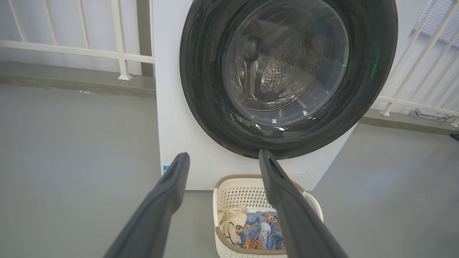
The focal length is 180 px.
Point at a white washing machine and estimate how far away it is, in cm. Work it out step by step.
Position in the image: (273, 65)
Edges: (156, 95), (377, 95)
Size in pixels = 377 - 156 = 221 px
True size: about 52.3 cm
Depth = focal length * true size / size in pixels = 180 * 52.3 / 221 = 42.6 cm
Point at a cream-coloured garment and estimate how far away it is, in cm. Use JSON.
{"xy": [231, 216], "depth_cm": 49.5}
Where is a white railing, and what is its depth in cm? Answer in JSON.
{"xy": [120, 55], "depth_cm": 105.9}
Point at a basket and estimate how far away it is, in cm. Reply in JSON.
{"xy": [239, 188], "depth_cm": 56.1}
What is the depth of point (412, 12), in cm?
37.9
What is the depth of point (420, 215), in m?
0.704
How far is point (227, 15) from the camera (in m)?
0.329
